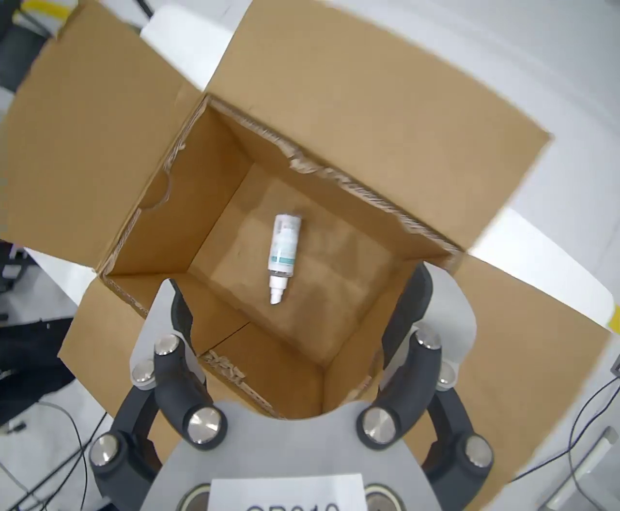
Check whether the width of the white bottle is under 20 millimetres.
no
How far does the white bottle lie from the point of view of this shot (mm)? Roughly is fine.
348
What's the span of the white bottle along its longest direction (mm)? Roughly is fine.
137
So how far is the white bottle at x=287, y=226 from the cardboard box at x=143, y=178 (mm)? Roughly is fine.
185
